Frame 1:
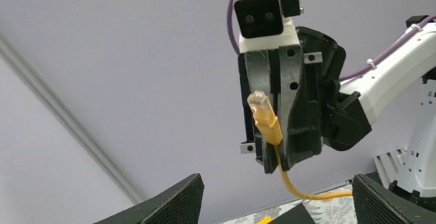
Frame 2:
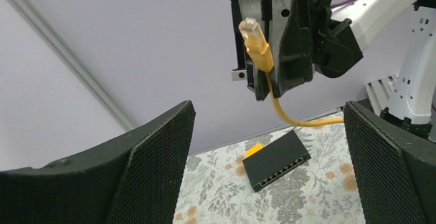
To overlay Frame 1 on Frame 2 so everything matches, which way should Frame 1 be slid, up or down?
Up

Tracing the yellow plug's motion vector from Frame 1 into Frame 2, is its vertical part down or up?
Up

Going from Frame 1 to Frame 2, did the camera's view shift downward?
Yes

